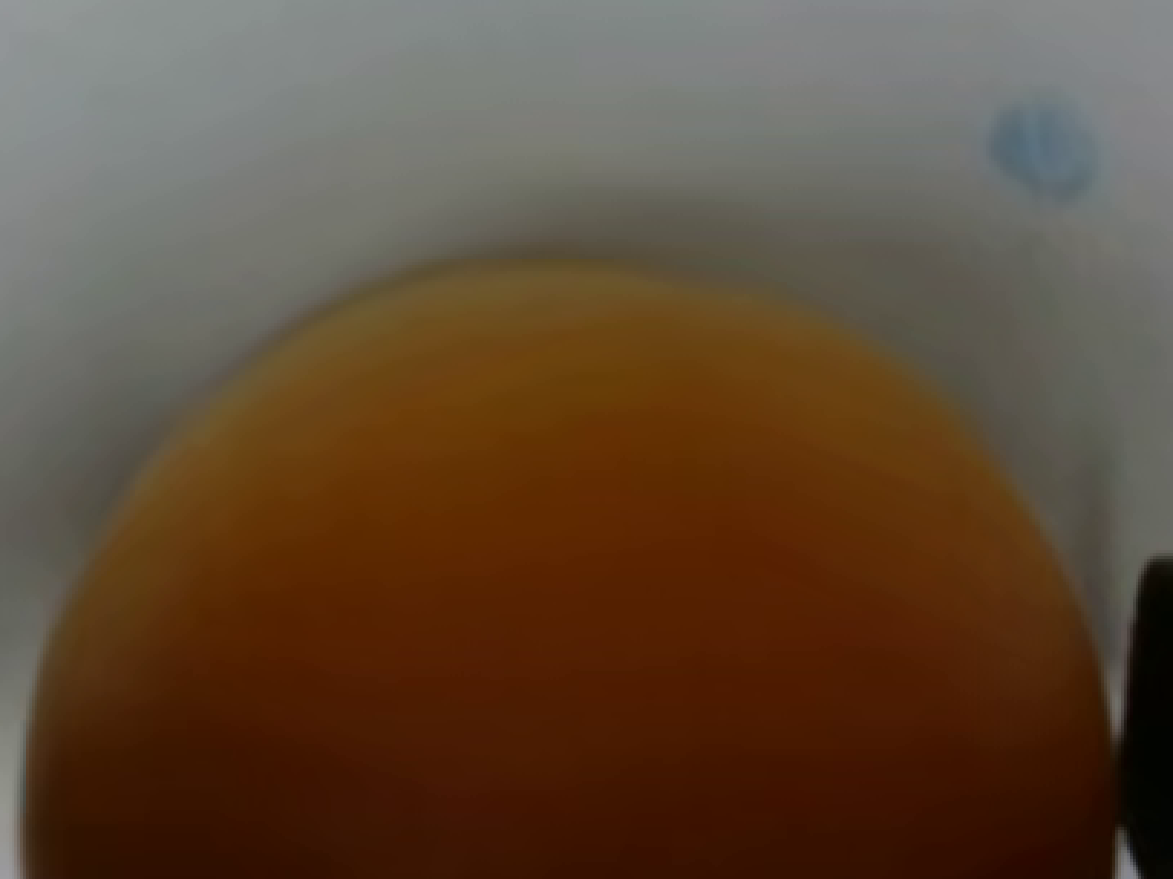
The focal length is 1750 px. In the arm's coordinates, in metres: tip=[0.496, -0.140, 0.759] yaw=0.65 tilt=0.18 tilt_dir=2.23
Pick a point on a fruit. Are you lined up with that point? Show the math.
Fruit: pixel (572, 589)
Spot straight below the gripper: (438, 653)
Gap right in the image: about 0.008 m
Gap up in the image: about 0.010 m
Image right, in the arm's axes = (cos(yaw), sin(yaw)) = (cos(0.65), sin(0.65)) = (0.796, 0.605)
Image up, in the arm's axes = (-sin(yaw), cos(yaw)) = (-0.605, 0.796)
Move = gap right * image right + gap up * image up = 0.008 * (0.796, 0.605) + 0.010 * (-0.605, 0.796) = (0.000, 0.013) m
Goal = tip + move = (0.496, -0.140) + (0.000, 0.013) = (0.496, -0.127) m
Length of the move = sqrt(0.000^2 + 0.013^2) = 0.013 m
Lined up (within 0.02 m)? 0.013 < 0.02, so yes
